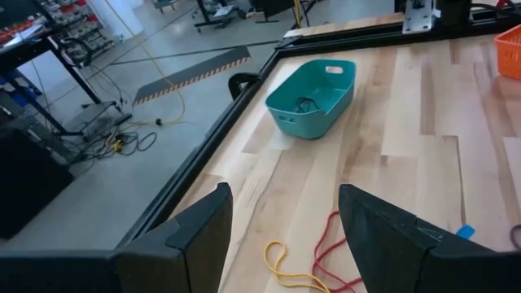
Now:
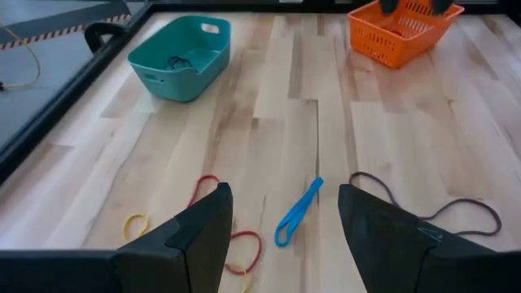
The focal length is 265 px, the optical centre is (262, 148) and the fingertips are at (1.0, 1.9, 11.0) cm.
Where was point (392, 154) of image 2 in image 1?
out of view
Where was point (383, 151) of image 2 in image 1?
out of view
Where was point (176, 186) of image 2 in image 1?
[309, 219]
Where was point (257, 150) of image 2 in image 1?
[388, 189]
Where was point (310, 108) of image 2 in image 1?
[449, 146]
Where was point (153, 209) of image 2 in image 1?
[289, 238]
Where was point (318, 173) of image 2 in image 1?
[465, 221]
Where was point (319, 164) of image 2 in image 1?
[465, 210]
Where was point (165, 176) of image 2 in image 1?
[298, 208]
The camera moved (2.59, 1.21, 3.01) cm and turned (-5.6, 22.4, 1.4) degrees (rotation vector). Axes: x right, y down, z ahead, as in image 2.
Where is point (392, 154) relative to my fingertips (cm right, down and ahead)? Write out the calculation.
In image 1: out of view, so can't triangulate
Estimated depth ≈ 30.6 cm
Right of the camera = (x − centre x) × depth ÷ focal length = (392 − 262) × 30.6 ÷ 265 = 15.0 cm
Down from the camera = (y − centre y) × depth ÷ focal length = (154 − 148) × 30.6 ÷ 265 = 0.7 cm
From the fingertips = (right, down, depth) − fingertips = (15.0, 0.7, 30.6) − (1.0, 1.9, 11.0) = (14.0, -1.2, 19.6) cm
Between the fingers? no
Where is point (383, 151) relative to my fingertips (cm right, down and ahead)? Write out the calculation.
In image 1: out of view, so can't triangulate
Estimated depth ≈ 30.8 cm
Right of the camera = (x − centre x) × depth ÷ focal length = (383 − 262) × 30.8 ÷ 265 = 14.1 cm
Down from the camera = (y − centre y) × depth ÷ focal length = (151 − 148) × 30.8 ÷ 265 = 0.3 cm
From the fingertips = (right, down, depth) − fingertips = (14.1, 0.3, 30.8) − (1.0, 1.9, 11.0) = (13.1, -1.6, 19.8) cm
Between the fingers? no
